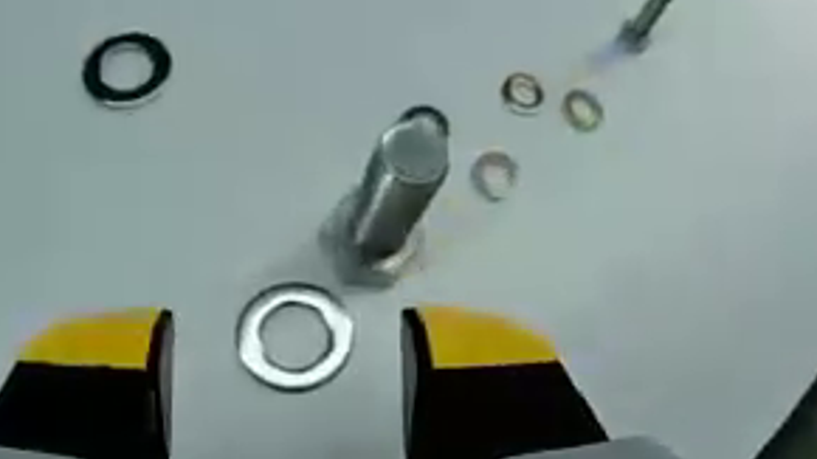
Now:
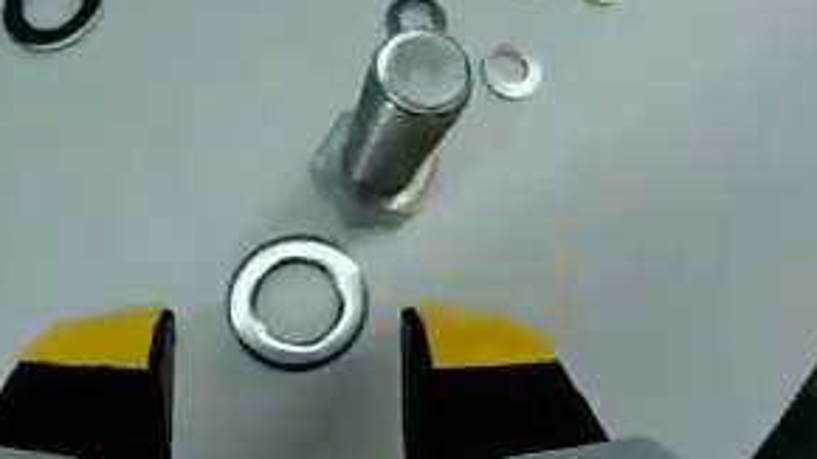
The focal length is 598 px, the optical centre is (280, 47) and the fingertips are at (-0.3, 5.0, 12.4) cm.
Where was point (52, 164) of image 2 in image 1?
[106, 201]
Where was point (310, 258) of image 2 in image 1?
[308, 303]
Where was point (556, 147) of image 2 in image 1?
[531, 248]
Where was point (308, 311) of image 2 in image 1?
[304, 346]
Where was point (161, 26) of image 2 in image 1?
[214, 103]
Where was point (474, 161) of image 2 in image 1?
[459, 244]
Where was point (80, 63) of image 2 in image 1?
[143, 124]
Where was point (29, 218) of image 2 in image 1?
[78, 241]
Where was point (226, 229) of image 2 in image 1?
[243, 272]
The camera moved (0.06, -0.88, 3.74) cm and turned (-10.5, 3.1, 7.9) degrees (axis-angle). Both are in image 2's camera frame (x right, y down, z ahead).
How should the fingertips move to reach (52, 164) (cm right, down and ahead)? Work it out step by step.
Match in image 1: (106, 201)
Lens distortion: significant, but it mostly cancels in the depth
Corrected for the turn = (106, 201) rotated by (10.5, -3.1, -7.9) degrees = (92, 114)
Disparity in y = 114 - 164 = -50 px
Pixels from centre = 114 - 47 = 67 px
Depth = (focal length * move down - pixels from centre * move ahead) / disparity = (598 * (-0.88) - 67 * 3.74) / (-50) = (-526.24 - 250.58) / (-50) = -776.82 / (-50) = 15.5 cm
Right of the camera ~ -6.4 cm
Down from the camera ~ 3.3 cm
From the fingertips = (right, down, depth) - fingertips = (-6.4, 3.3, 15.5) - (-0.3, 5.0, 12.4) = (-6.1, -1.7, 3.1) cm
Between the fingers? no
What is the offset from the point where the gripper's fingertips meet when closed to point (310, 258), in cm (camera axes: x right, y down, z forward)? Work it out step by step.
Match in image 1: (308, 303)
Lens distortion: too large to triangulate
Estimated depth ~ 15.0 cm
Right of the camera ~ 0.8 cm
Down from the camera ~ 5.6 cm
From the fingertips = (right, down, depth) - fingertips = (0.8, 5.6, 15.0) - (-0.3, 5.0, 12.4) = (1.1, 0.6, 2.6) cm
Between the fingers? no
